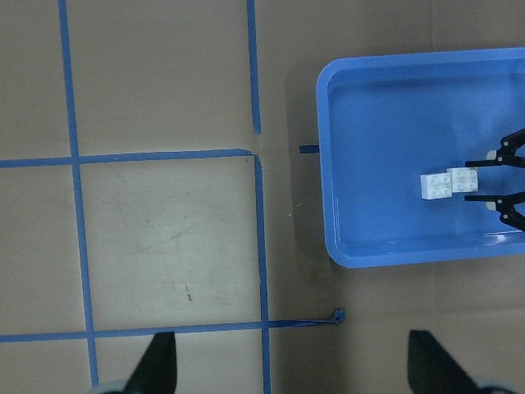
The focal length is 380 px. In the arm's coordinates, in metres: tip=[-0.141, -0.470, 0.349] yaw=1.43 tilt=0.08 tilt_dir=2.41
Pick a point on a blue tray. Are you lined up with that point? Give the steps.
Blue tray: pixel (404, 116)
Where the gripper would land: (265, 227)
Error right in the picture ≈ 0.190 m
Error up in the picture ≈ 0.145 m
Picture right, in the arm's axes = (cos(yaw), sin(yaw)) = (cos(1.43), sin(1.43)) = (0.140, 0.990)
Picture up, in the arm's axes = (-sin(yaw), cos(yaw)) = (-0.990, 0.140)
Move = error right × picture right + error up × picture up = 0.190 × (0.140, 0.990) + 0.145 × (-0.990, 0.140) = (-0.117, 0.208) m
Goal = tip + move = (-0.141, -0.470) + (-0.117, 0.208) = (-0.258, -0.262) m
Length of the move = √((-0.117)² + 0.208²) = 0.239 m
Lined up (within 0.02 m)? 0.239 ≥ 0.02, so no
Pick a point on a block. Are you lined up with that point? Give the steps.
Block: pixel (436, 185)
Where the gripper would land: (265, 227)
Error right in the picture ≈ 0.226 m
Error up in the picture ≈ 0.053 m
Picture right, in the arm's axes = (cos(yaw), sin(yaw)) = (cos(1.43), sin(1.43)) = (0.140, 0.990)
Picture up, in the arm's axes = (-sin(yaw), cos(yaw)) = (-0.990, 0.140)
Move = error right × picture right + error up × picture up = 0.226 × (0.140, 0.990) + 0.053 × (-0.990, 0.140) = (-0.021, 0.231) m
Goal = tip + move = (-0.141, -0.470) + (-0.021, 0.231) = (-0.162, -0.239) m
Length of the move = √((-0.021)² + 0.231²) = 0.232 m
Lined up (within 0.02 m)? 0.232 ≥ 0.02, so no
